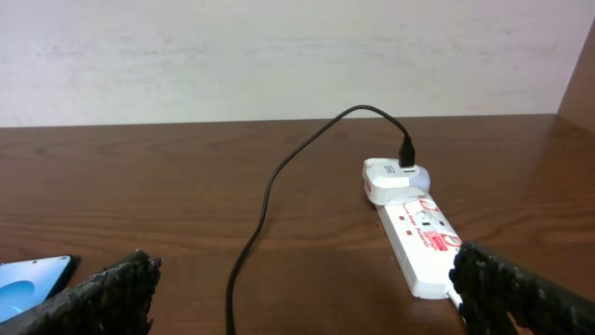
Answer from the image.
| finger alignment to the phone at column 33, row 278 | 25.0 centimetres left / 14.5 centimetres down. |
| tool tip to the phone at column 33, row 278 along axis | 14.2 centimetres. |
